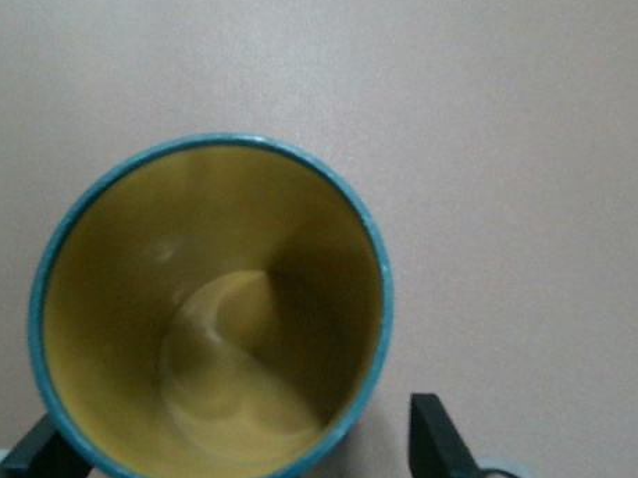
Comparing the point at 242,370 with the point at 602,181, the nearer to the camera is the point at 242,370.
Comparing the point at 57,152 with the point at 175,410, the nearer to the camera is the point at 175,410.
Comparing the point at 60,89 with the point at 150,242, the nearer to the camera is the point at 150,242.
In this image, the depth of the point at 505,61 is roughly 26 cm.
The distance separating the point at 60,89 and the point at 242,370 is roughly 16 cm.
